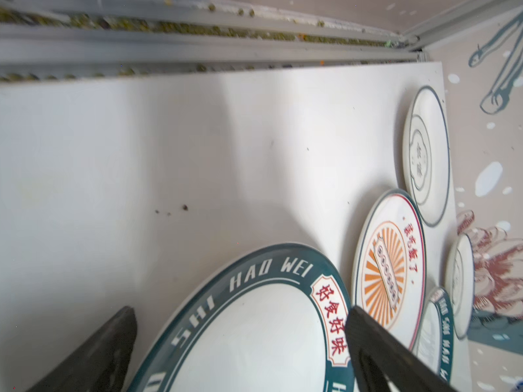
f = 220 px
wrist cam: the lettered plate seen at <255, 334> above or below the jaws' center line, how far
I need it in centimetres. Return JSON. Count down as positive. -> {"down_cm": 4.3}
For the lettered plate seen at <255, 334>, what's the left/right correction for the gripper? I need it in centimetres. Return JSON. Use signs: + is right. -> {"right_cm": 0.9}
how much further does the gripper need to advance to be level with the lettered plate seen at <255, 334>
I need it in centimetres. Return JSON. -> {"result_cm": 2.0}
